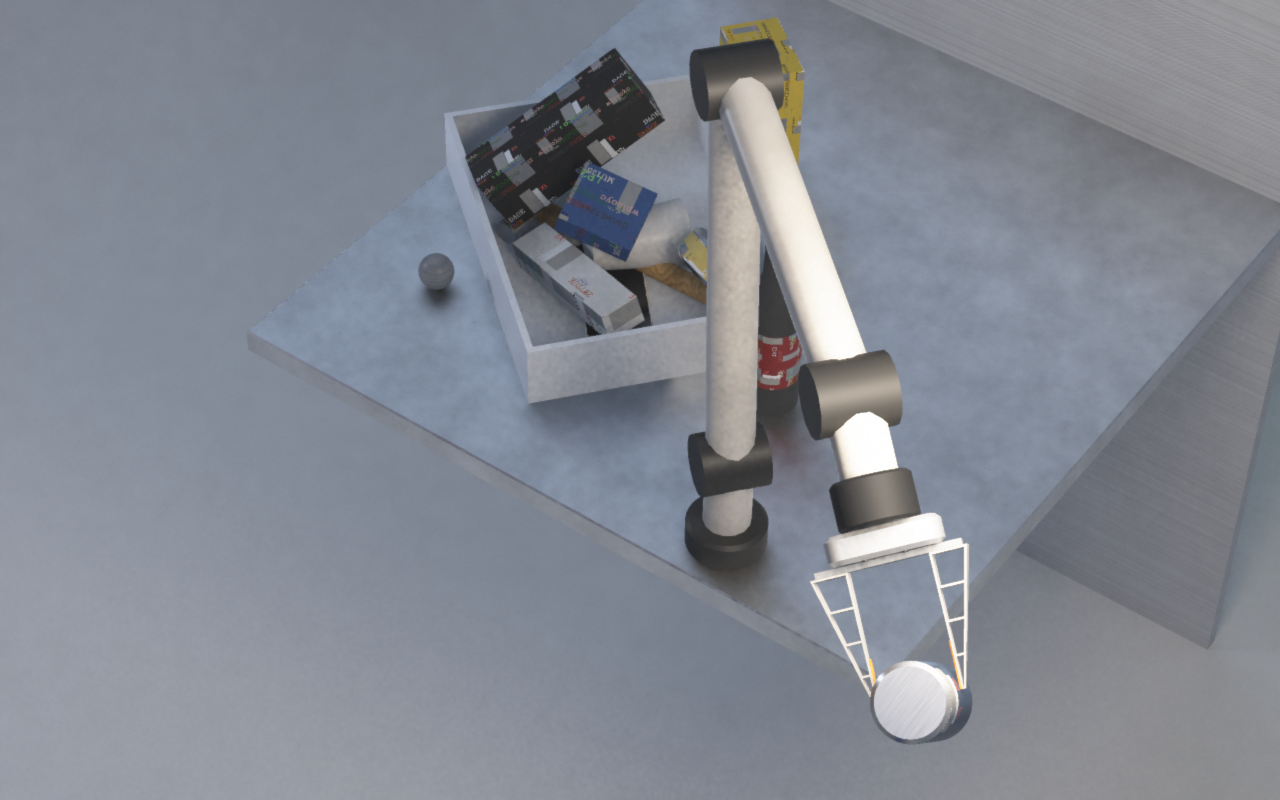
Distance of the can at (920, 702) from the lens?
(A) 0.52 metres
(B) 2.44 metres
(C) 5.28 metres
(D) 1.12 metres

B

Which is nearer in depth, the spot at (34, 190) or the spot at (571, 153)?
(A) the spot at (34, 190)
(B) the spot at (571, 153)

B

I'd like the distance from the camera to the ball at (436, 271).
(A) 7.88 metres
(B) 5.13 metres
(C) 3.34 metres

C

Tell which is farther away: the box at (564, 138) or the spot at (398, 438).
(A) the spot at (398, 438)
(B) the box at (564, 138)

A

Which is nearer to the camera, would you say: the spot at (337, 655) or the spot at (724, 533)?
(A) the spot at (724, 533)
(B) the spot at (337, 655)

A

Distance of the spot at (662, 199) from the lens?
(A) 1.67 metres
(B) 3.48 metres

B

